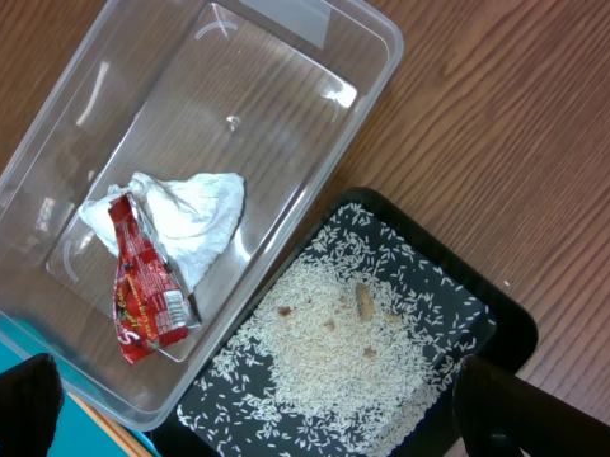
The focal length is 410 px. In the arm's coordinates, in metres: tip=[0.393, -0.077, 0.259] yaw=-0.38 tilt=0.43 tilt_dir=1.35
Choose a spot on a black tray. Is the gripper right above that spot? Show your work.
Black tray: at (508, 335)
Where the gripper would land: (278, 265)
Gap right in the image ≈ 0.185 m
Gap up in the image ≈ -0.052 m
Image right, in the arm's axes = (cos(yaw), sin(yaw)) = (cos(-0.38), sin(-0.38)) = (0.929, -0.371)
Image up, in the arm's axes = (-sin(yaw), cos(yaw)) = (0.371, 0.929)
Move = gap right × image right + gap up × image up = 0.185 × (0.929, -0.371) + (-0.052) × (0.371, 0.929) = (0.153, -0.117) m
New position = tip + move = (0.393, -0.077) + (0.153, -0.117) = (0.546, -0.194) m
Length of the move = √(0.153² + (-0.117)²) = 0.193 m
Lined up (within 0.02 m)? 0.193 ≥ 0.02, so no
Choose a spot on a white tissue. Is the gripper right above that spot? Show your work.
White tissue: at (192, 207)
Where the gripper would land: (278, 265)
Gap right in the image ≈ -0.073 m
Gap up in the image ≈ 0.050 m
Image right, in the arm's axes = (cos(yaw), sin(yaw)) = (cos(-0.38), sin(-0.38)) = (0.929, -0.371)
Image up, in the arm's axes = (-sin(yaw), cos(yaw)) = (0.371, 0.929)
Move = gap right × image right + gap up × image up = -0.073 × (0.929, -0.371) + 0.050 × (0.371, 0.929) = (-0.049, 0.074) m
New position = tip + move = (0.393, -0.077) + (-0.049, 0.074) = (0.344, -0.003) m
Length of the move = √((-0.049)² + 0.074²) = 0.089 m
Lined up (within 0.02 m)? 0.089 ≥ 0.02, so no
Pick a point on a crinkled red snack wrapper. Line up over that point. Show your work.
Crinkled red snack wrapper: at (153, 315)
Where the gripper would land: (278, 265)
Gap right in the image ≈ -0.104 m
Gap up in the image ≈ -0.041 m
Image right, in the arm's axes = (cos(yaw), sin(yaw)) = (cos(-0.38), sin(-0.38)) = (0.929, -0.371)
Image up, in the arm's axes = (-sin(yaw), cos(yaw)) = (0.371, 0.929)
Move = gap right × image right + gap up × image up = -0.104 × (0.929, -0.371) + (-0.041) × (0.371, 0.929) = (-0.112, 0.000) m
New position = tip + move = (0.393, -0.077) + (-0.112, 0.000) = (0.281, -0.077) m
Length of the move = √((-0.112)² + 0.000²) = 0.112 m
Already lined up (within 0.02 m)? 0.112 ≥ 0.02, so no
